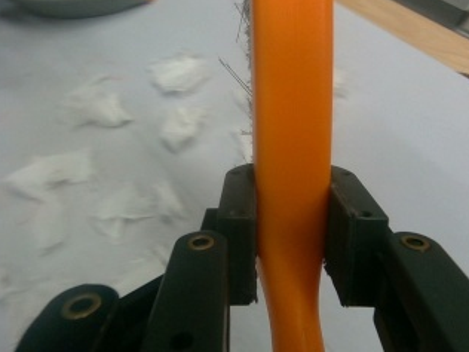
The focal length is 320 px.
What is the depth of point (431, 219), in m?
0.247
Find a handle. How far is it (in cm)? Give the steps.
Location: (291, 107)
Opposite edges: (256, 173), (330, 173)
Span in the image = 330 - 256 = 74 px
Actual span ≈ 2.1 cm
Depth = focal length · actual span / span in the image = 320 · 2.1 / 74 = 9.1 cm
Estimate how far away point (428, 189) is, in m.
0.261
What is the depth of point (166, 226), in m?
0.235
